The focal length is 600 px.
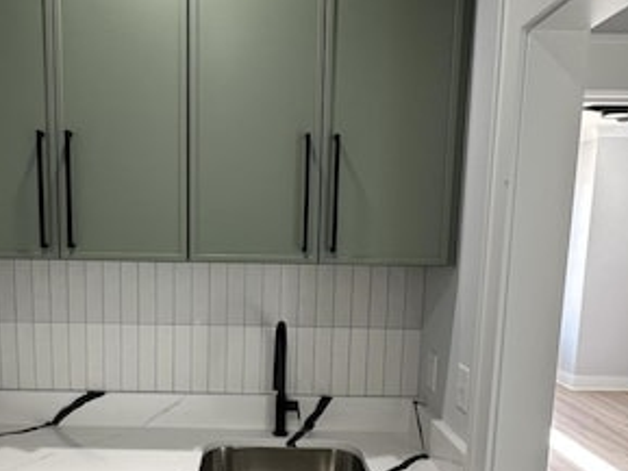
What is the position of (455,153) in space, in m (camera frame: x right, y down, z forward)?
(0.39, -0.22, 1.82)

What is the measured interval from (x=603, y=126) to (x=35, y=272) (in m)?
5.88

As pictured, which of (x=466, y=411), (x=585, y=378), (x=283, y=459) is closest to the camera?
(x=466, y=411)

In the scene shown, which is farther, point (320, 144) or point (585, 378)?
point (585, 378)

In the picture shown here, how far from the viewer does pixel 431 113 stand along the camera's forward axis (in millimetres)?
1820

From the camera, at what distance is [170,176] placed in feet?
5.73

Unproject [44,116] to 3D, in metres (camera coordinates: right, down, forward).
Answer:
(-0.79, -0.34, 1.71)

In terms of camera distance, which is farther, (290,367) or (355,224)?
(290,367)

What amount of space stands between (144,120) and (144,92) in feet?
0.26

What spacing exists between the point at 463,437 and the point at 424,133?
88 cm

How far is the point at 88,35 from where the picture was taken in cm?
171

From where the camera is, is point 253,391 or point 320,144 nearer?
point 320,144

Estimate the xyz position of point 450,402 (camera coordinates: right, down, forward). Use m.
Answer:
(0.40, 0.51, 1.80)

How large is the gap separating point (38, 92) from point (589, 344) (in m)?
6.27

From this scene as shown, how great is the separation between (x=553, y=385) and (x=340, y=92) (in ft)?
3.18

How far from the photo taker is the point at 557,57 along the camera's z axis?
1.46m

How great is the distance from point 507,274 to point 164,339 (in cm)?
121

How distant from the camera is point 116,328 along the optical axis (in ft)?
6.81

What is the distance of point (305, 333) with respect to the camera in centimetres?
215

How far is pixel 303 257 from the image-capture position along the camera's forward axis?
5.87ft

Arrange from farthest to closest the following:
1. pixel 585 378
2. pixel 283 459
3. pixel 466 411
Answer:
pixel 585 378, pixel 283 459, pixel 466 411

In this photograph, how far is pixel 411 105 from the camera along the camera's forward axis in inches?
71.4

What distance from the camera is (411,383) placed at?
2.18 meters
